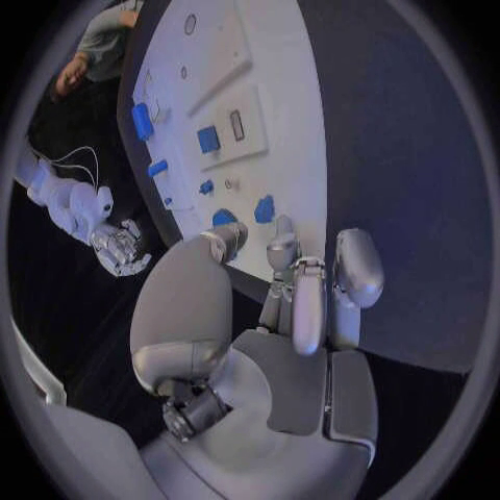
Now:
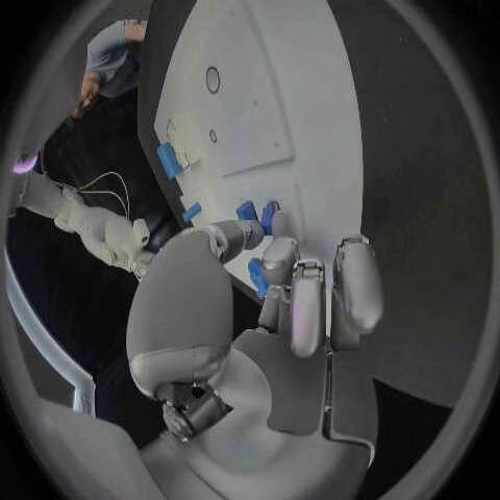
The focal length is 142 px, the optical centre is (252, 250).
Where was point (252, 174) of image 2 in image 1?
[216, 99]
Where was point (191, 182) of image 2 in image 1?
[159, 139]
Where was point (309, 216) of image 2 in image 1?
[270, 120]
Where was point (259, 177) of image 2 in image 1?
[222, 99]
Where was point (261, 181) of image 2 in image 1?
[224, 101]
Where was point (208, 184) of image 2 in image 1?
[175, 132]
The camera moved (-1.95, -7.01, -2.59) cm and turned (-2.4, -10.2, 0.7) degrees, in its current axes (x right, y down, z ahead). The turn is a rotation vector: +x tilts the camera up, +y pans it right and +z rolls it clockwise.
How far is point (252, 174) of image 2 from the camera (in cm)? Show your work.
In image 1: (216, 99)
Lens distortion: too large to triangulate
Depth ≈ 14.2 cm
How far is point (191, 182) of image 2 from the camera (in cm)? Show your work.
In image 1: (159, 139)
Lens distortion: too large to triangulate
Depth ≈ 25.9 cm
